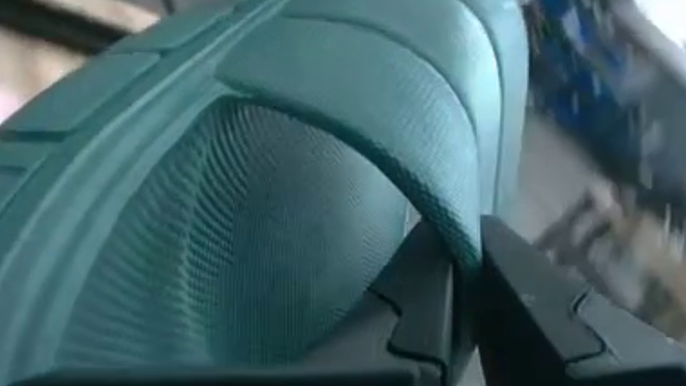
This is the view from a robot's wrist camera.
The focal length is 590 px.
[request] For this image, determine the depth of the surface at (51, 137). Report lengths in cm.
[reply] 9.2 centimeters from the camera.
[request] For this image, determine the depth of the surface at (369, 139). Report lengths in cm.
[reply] 8.9 centimeters from the camera.
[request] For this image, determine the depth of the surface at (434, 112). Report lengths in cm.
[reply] 9.7 centimeters from the camera.
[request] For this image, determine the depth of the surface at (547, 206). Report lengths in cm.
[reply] 451.6 centimeters from the camera.
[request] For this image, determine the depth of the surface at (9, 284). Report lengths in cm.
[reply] 8.3 centimeters from the camera.
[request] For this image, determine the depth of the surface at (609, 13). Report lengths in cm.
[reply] 421.5 centimeters from the camera.
